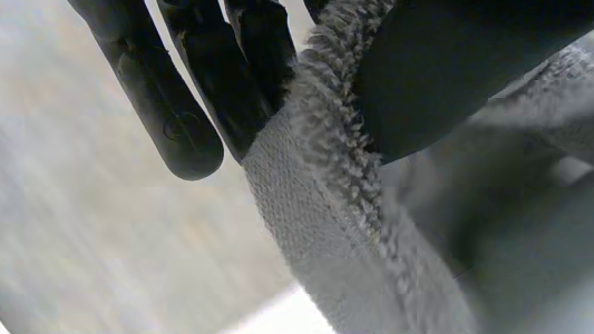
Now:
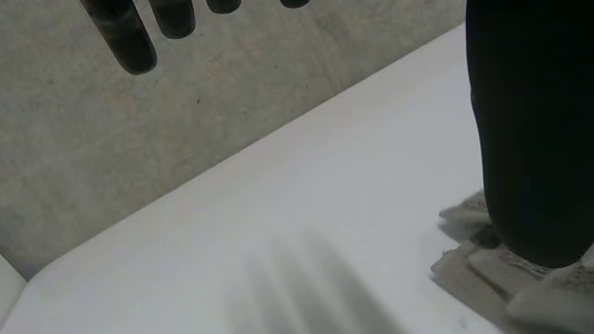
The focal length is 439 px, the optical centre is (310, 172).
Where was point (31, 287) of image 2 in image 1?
out of view
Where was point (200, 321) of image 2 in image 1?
out of view
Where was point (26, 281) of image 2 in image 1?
out of view
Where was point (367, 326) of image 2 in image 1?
out of view
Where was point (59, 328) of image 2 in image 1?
out of view
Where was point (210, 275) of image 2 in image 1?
out of view
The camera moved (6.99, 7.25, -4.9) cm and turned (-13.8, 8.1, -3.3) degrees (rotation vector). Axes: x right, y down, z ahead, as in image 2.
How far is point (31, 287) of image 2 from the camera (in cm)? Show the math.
Same point in image 1: out of view, so can't triangulate
Estimated depth ≈ 60.9 cm
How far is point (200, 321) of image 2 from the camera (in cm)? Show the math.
Same point in image 1: out of view, so can't triangulate
Estimated depth ≈ 35.4 cm
